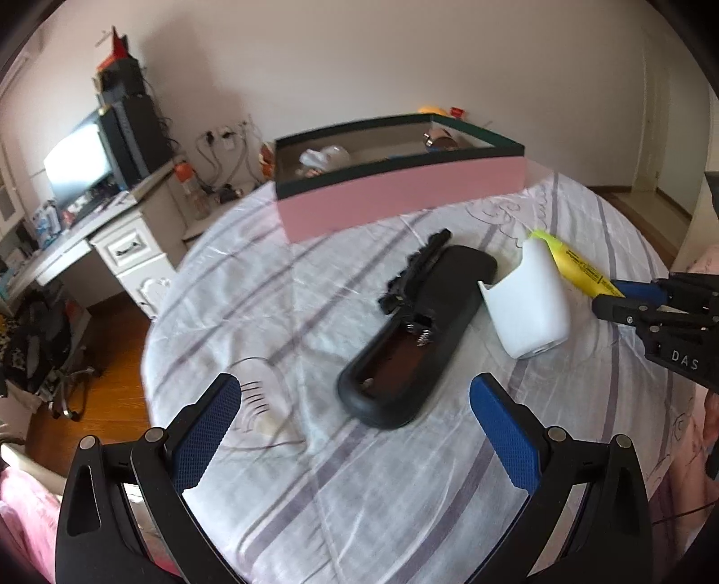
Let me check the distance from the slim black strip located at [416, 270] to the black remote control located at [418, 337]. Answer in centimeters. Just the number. 5.1
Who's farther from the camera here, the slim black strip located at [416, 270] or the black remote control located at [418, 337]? slim black strip
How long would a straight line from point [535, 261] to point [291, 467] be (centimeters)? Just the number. 16.0
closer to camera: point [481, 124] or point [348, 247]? point [348, 247]
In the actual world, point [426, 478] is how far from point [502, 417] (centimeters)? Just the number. 5.1
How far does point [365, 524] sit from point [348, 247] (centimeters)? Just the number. 20.0
